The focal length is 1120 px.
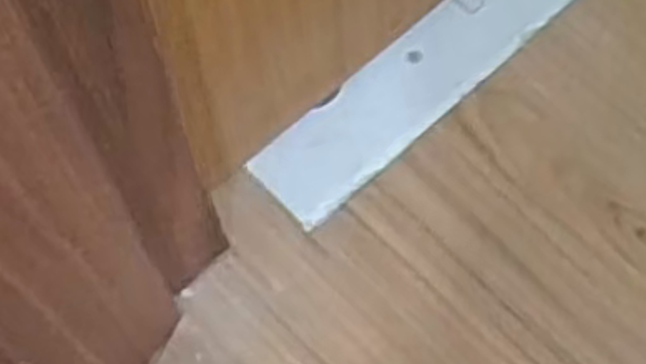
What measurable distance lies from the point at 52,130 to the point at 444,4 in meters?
0.37

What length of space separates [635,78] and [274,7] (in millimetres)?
249

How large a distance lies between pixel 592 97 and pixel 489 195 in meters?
0.09

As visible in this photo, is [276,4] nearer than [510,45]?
Yes

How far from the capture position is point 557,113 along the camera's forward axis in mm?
663

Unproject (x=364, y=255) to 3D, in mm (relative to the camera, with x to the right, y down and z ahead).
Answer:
(24, 42, 640)

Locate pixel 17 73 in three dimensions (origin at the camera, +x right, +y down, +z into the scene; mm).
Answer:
(-94, -33, 350)

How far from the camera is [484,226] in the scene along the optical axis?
0.64m

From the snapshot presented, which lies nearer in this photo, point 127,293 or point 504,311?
point 127,293

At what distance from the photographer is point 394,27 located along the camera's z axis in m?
0.67

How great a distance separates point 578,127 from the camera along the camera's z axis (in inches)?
25.94

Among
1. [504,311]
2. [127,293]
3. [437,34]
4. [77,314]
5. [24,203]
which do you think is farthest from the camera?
[437,34]

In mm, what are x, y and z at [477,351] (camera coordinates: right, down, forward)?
(85, 93, 613)

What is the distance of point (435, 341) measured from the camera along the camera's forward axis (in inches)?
24.27

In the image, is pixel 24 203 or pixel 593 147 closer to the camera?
pixel 24 203

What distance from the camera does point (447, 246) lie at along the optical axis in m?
0.64

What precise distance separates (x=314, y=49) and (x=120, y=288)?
0.586 feet

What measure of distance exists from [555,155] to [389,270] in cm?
12.1

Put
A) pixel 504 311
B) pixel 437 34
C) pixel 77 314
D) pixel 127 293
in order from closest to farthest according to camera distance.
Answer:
pixel 77 314
pixel 127 293
pixel 504 311
pixel 437 34

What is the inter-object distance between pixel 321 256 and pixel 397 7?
0.15m

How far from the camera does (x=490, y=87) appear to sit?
2.212 ft

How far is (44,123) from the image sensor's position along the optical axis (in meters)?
0.38

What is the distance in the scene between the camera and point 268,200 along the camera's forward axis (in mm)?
649
